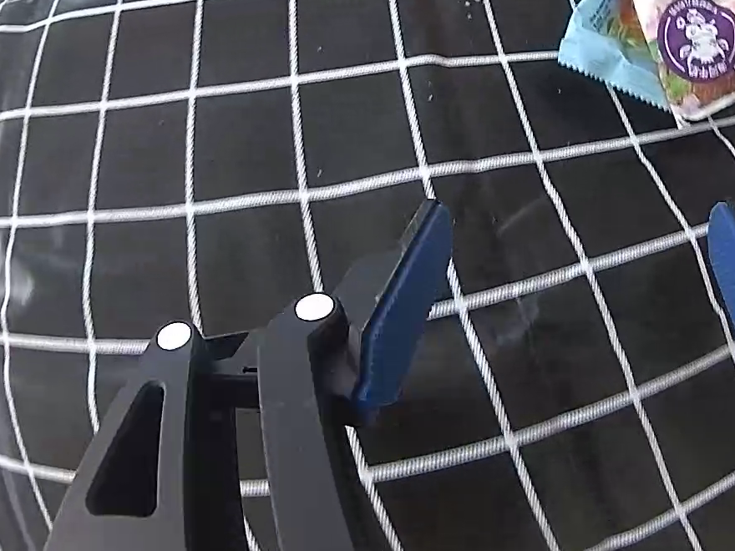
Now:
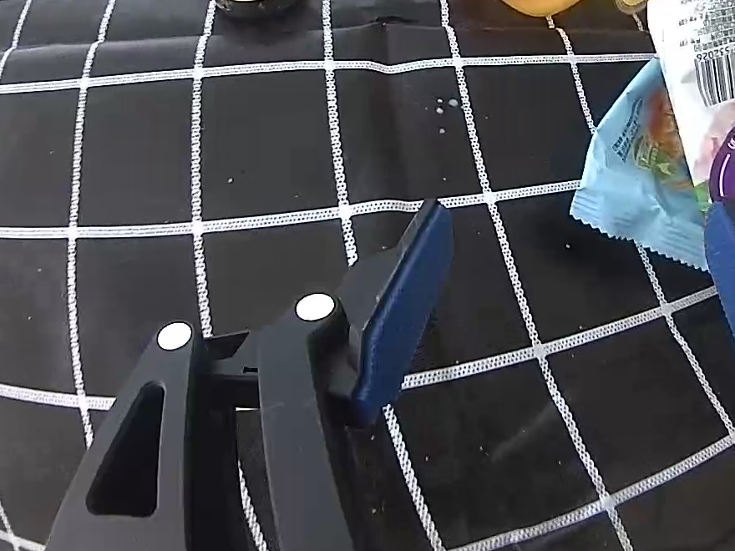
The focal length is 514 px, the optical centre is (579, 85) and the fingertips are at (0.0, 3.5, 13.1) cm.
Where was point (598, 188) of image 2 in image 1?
[576, 39]
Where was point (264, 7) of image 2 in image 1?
out of view
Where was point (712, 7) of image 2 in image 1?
out of view
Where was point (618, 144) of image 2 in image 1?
[593, 18]
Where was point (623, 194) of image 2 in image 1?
[594, 44]
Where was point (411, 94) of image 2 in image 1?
out of view
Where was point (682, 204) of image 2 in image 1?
[640, 58]
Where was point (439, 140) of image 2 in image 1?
[469, 23]
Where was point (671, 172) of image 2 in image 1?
[636, 45]
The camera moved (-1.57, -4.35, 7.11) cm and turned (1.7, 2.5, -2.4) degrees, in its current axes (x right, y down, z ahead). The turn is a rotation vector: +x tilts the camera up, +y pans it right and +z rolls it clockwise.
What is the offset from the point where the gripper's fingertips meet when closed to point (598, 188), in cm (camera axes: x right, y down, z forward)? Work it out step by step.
In image 1: (576, 39)
Lens distortion: small
Corrected for the turn = (576, 39) rotated by (-1.7, -2.5, 2.4) degrees = (555, 54)
Parallax in y = 54 − 188 = -134 px
Pixels from centre = 54 − 85 = -31 px
Depth = (focal length × move down − pixels from centre × move ahead) / parallax = (514 × (-4.35) − (-31) × 7.11) / (-134) = (-2235.9 − (-220.41)) / (-134) = -2015.49 / (-134) = 15.0 cm
Right of the camera = (x − centre x) × depth / focal length = (598 − 579) × 15.0 / 514 = 0.6 cm
Down from the camera = (y − centre y) × depth / focal length = (188 − 85) × 15.0 / 514 = 3.0 cm
Offset = (right, down, depth) − fingertips = (0.6, 3.0, 15.0) − (0.0, 3.5, 13.1) = (0.6, -0.5, 1.9) cm
Between the fingers? no
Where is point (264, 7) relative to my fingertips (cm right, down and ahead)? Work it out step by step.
In image 1: out of view, so can't triangulate
Estimated depth ≈ 16.1 cm
Right of the camera ≈ -11.5 cm
Down from the camera ≈ -2.9 cm
Offset = (right, down, depth) − fingertips = (-11.5, -2.9, 16.1) − (0.0, 3.5, 13.1) = (-11.5, -6.4, 3.0) cm
Between the fingers? no
